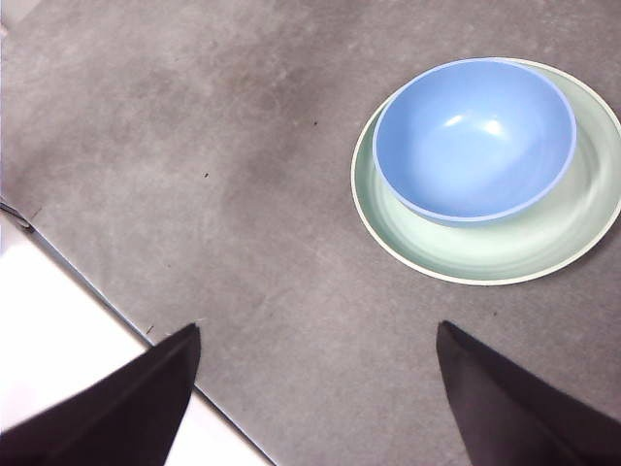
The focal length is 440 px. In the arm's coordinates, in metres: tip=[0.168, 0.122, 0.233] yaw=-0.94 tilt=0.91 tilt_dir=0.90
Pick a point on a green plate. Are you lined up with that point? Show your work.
Green plate: at (522, 248)
Spot straight below the gripper: (417, 414)
Offset right in the image ≈ 0.089 m
Offset up in the image ≈ 0.111 m
Image right, in the arm's axes = (cos(yaw), sin(yaw)) = (cos(-0.94), sin(-0.94)) = (0.590, -0.808)
Image up, in the arm's axes = (-sin(yaw), cos(yaw)) = (0.808, 0.590)
Move = offset right × image right + offset up × image up = 0.089 × (0.590, -0.808) + 0.111 × (0.808, 0.590) = (0.142, -0.006) m
New position = tip + move = (0.168, 0.122) + (0.142, -0.006) = (0.310, 0.116) m
Length of the move = √(0.142² + (-0.006)²) = 0.142 m
Lined up (within 0.02 m)? 0.142 ≥ 0.02, so no
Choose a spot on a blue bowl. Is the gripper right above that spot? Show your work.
Blue bowl: at (475, 138)
Spot straight below the gripper: (417, 414)
Offset right in the image ≈ 0.073 m
Offset up in the image ≈ 0.217 m
Image right, in the arm's axes = (cos(yaw), sin(yaw)) = (cos(-0.94), sin(-0.94)) = (0.590, -0.808)
Image up, in the arm's axes = (-sin(yaw), cos(yaw)) = (0.808, 0.590)
Move = offset right × image right + offset up × image up = 0.073 × (0.590, -0.808) + 0.217 × (0.808, 0.590) = (0.218, 0.069) m
New position = tip + move = (0.168, 0.122) + (0.218, 0.069) = (0.386, 0.191) m
Length of the move = √(0.218² + 0.069²) = 0.229 m
Lined up (within 0.02 m)? 0.229 ≥ 0.02, so no
